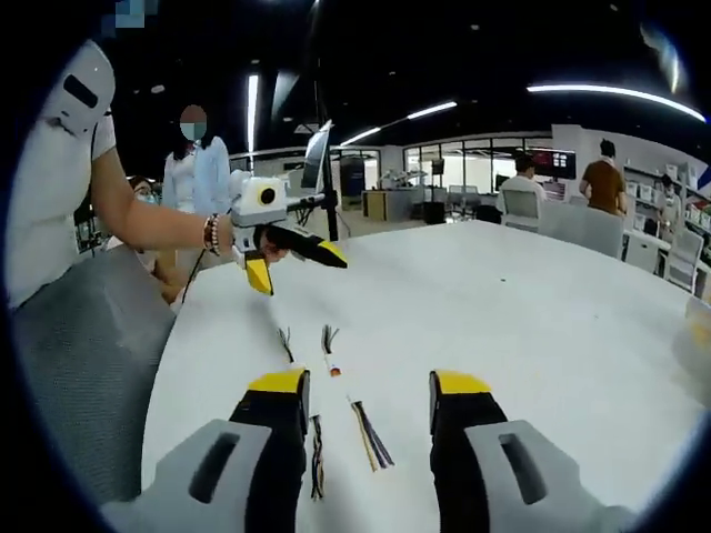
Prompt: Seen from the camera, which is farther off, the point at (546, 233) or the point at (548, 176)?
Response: The point at (548, 176).

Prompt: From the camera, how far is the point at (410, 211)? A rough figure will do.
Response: 5.19 meters.

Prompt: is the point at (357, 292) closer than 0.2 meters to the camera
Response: Nope.

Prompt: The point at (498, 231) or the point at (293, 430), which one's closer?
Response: The point at (293, 430).

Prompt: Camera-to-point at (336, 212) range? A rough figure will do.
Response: 0.89 meters.

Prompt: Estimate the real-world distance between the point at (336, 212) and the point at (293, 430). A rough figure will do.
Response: 0.88 meters.

